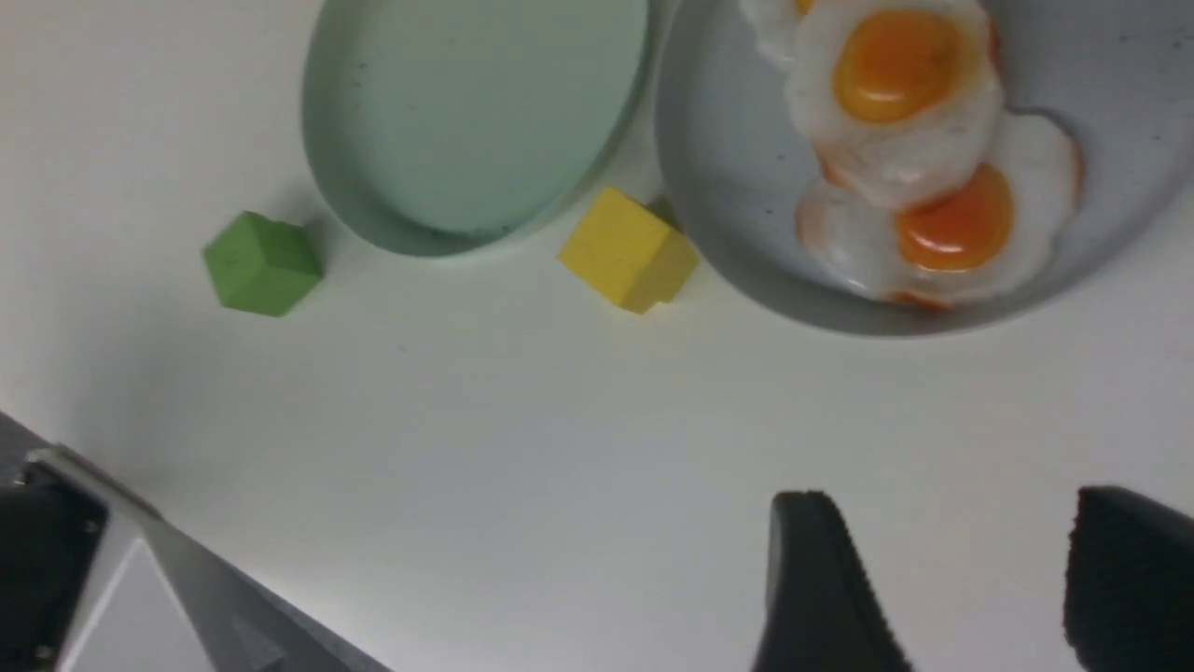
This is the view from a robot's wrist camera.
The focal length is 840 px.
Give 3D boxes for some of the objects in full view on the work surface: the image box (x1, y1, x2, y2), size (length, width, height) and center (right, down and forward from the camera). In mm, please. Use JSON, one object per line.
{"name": "yellow cube", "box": [559, 188, 699, 315], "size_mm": [36, 34, 35], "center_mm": [16, -30, 326]}

